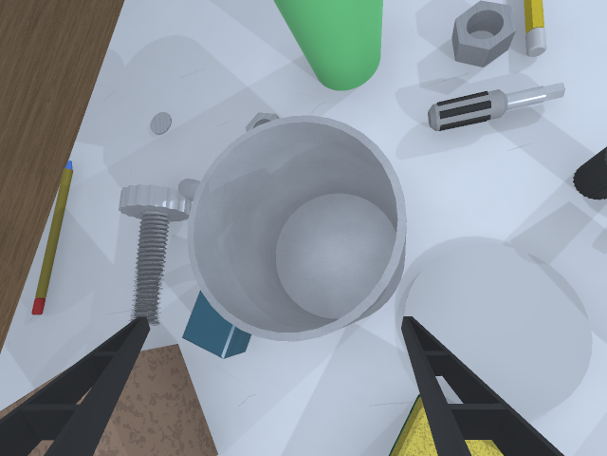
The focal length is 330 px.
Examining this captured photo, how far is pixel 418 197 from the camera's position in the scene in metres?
0.213

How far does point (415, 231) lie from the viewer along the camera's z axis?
0.209m

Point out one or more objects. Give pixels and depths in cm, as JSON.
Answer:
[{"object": "coaster", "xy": [505, 323], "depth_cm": 18.1}, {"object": "bolt", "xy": [152, 238], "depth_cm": 23.0}, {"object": "nut", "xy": [485, 22], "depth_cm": 21.7}, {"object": "screwdriver", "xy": [487, 105], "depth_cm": 19.5}, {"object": "box", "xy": [151, 411], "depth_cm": 18.7}, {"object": "block", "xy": [214, 331], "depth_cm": 19.9}]

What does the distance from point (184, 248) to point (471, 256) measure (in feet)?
0.662

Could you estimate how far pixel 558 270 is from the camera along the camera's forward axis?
0.600ft

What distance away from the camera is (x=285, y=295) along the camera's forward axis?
21.1 centimetres

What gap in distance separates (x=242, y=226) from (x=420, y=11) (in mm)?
206

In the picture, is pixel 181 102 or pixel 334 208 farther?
pixel 181 102

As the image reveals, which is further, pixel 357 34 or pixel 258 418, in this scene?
pixel 258 418

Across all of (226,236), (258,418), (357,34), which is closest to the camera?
(226,236)

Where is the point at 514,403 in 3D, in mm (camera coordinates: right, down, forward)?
(111, 92, 173)

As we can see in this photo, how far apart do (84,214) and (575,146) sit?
370mm

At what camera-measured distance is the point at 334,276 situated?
21.4cm

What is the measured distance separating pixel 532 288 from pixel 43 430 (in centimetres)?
21.7

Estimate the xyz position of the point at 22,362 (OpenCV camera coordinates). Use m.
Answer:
(-0.238, 0.114, 0.278)

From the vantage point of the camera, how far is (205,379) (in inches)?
9.00

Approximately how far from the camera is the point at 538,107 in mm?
203

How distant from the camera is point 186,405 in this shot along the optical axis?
0.701 ft
